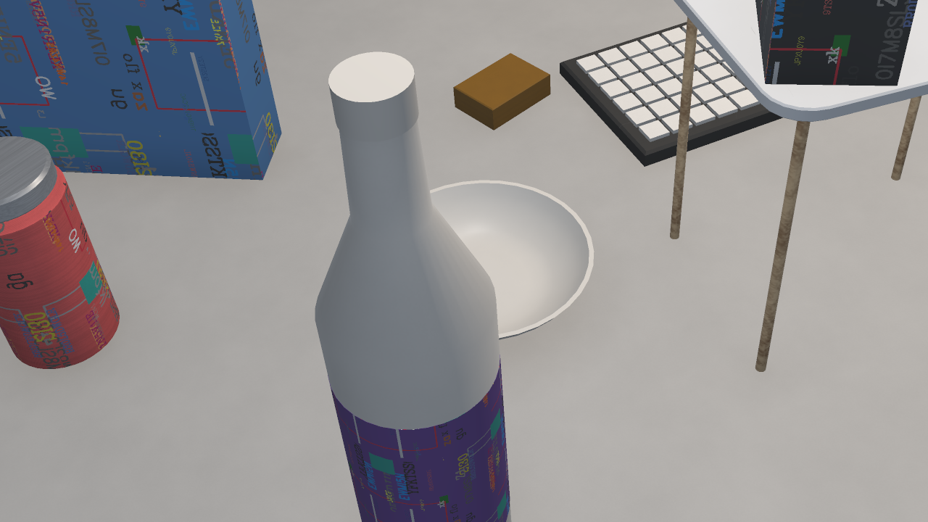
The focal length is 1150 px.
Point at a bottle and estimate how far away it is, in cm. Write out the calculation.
Location: (408, 322)
Edge pixels: (318, 295), (491, 283)
Size in the image = √((491 - 318)² + (295 - 283)²) = 173 px
Physical size ≈ 7.1 cm
Depth = focal length × physical size / size in the image = 1150 × 7.1 / 173 = 47.2 cm
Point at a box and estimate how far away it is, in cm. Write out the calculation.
Location: (502, 90)
Edge pixels: (465, 113), (539, 69)
Size in the image = √((539 - 465)² + (113 - 69)²) = 86 px
Physical size ≈ 6.7 cm
Depth = focal length × physical size / size in the image = 1150 × 6.7 / 86 = 89.6 cm
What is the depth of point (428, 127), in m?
0.867
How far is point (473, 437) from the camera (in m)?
0.496
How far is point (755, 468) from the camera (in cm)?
63.0
